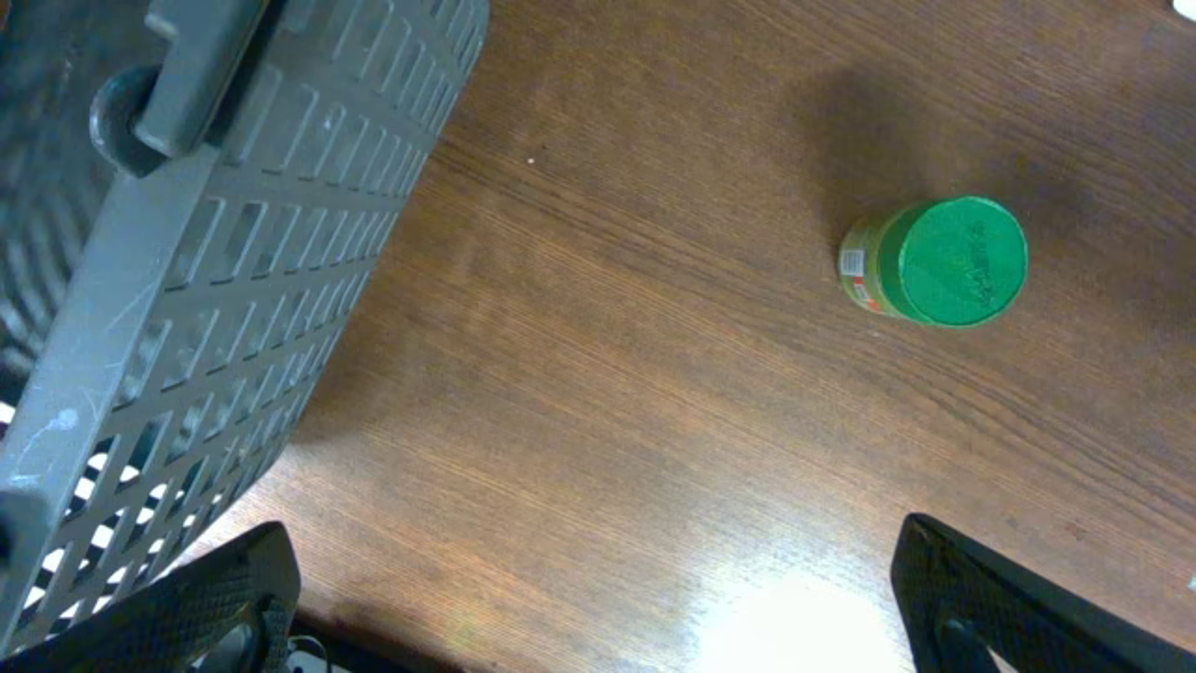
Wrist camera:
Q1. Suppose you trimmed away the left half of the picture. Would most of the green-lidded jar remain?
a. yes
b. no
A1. a

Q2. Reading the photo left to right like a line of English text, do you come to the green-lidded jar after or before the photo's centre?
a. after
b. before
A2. a

